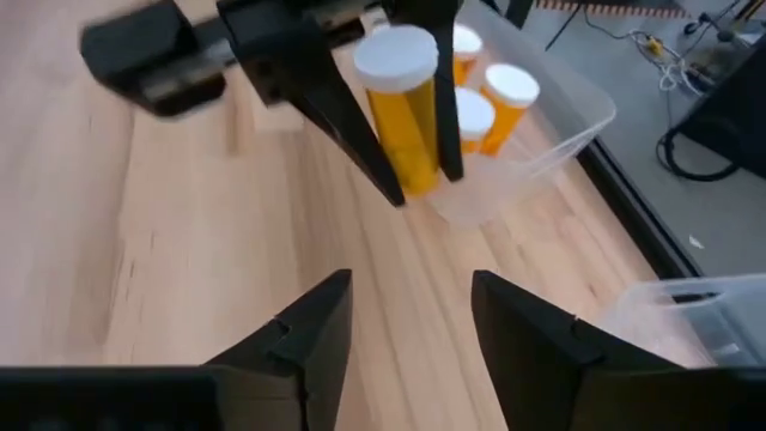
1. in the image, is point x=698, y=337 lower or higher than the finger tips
lower
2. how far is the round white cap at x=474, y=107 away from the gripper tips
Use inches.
approx. 8 in
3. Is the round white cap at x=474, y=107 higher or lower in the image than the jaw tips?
higher
